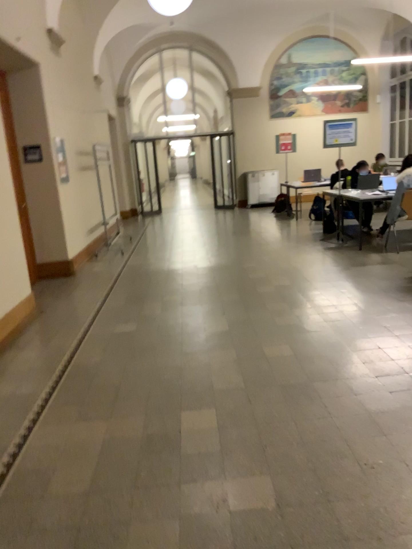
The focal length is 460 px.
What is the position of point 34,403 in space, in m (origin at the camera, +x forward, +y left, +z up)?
(2.93, 1.09, -0.86)

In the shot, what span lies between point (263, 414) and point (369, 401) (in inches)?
23.2

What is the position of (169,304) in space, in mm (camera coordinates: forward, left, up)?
(4660, 360, -366)

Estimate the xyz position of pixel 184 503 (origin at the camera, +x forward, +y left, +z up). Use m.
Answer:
(1.92, 0.09, -0.98)

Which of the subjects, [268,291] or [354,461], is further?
[268,291]

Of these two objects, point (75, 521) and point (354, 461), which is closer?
point (75, 521)

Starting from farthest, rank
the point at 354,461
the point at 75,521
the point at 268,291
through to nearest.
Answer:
the point at 268,291 > the point at 354,461 > the point at 75,521

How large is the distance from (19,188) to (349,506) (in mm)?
3982

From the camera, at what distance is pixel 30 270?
14.9ft

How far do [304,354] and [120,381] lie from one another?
4.25 ft

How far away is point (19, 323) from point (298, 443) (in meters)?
3.05

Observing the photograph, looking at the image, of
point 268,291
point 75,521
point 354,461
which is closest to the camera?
point 75,521

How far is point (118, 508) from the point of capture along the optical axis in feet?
6.33

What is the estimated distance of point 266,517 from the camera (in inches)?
70.9

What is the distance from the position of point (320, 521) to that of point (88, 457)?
1169 mm

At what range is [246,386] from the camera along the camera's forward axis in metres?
2.87

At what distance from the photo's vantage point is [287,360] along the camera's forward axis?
10.4ft

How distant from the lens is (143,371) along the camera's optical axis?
3236 mm

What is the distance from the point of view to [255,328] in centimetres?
384

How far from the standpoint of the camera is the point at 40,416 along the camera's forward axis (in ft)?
9.02

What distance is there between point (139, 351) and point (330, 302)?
1.84 metres

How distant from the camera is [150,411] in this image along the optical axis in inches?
106
